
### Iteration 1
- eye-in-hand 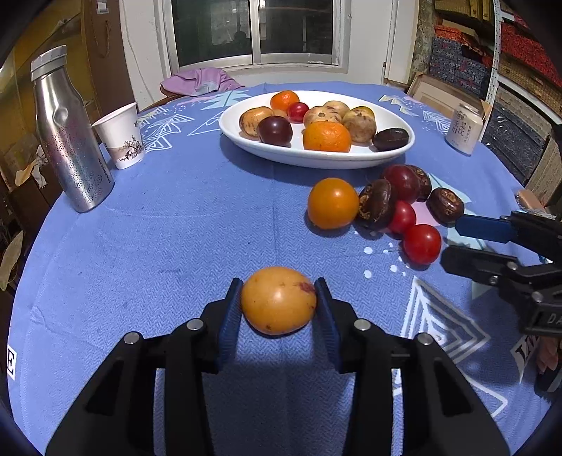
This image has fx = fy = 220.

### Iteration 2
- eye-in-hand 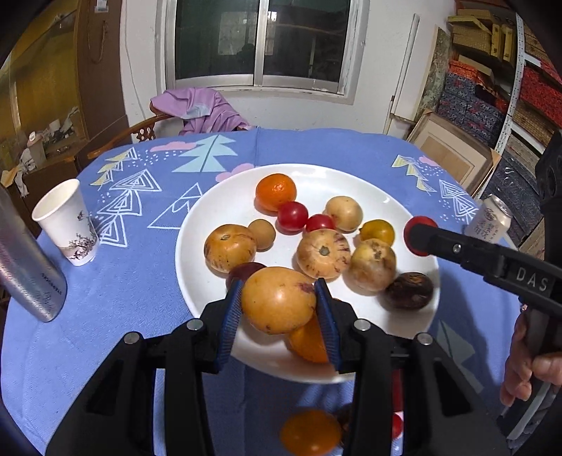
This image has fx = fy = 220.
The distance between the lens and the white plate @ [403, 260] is 20.7 cm.
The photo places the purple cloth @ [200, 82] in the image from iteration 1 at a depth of 81.4 cm.
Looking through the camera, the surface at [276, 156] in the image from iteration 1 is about 18.7 cm away.
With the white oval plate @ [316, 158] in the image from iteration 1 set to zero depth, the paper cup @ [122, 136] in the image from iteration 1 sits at 4.3 cm.
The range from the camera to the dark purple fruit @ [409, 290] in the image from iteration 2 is 15.1 cm.
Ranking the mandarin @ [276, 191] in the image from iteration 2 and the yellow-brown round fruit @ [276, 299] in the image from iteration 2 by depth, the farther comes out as the mandarin.
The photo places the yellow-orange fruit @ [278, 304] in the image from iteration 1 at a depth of 9.9 cm.
